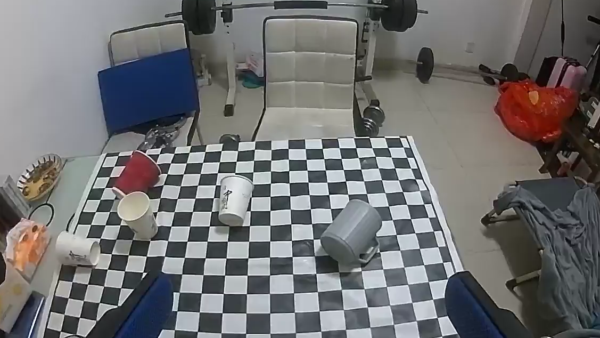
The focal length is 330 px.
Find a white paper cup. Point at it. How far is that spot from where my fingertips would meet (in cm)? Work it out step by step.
Where the fingertips would meet: at (310, 269), depth ≈ 12.9 cm
White paper cup: at (235, 189), depth ≈ 66.5 cm
Ahead = object depth − fingertip depth = 66.5 − 12.9 = 53.6 cm
Right of the fingertips ≈ -15.0 cm
Down from the fingertips ≈ -1.4 cm
Straight-line distance = √(ahead² + right² + down²) = √(53.6² + (-15.0)² + (-1.4)²) = 55.7 cm
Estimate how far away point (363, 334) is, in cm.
52.6
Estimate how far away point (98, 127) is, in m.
1.236
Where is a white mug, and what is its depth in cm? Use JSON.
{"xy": [72, 249], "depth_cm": 54.3}
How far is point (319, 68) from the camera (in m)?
1.365
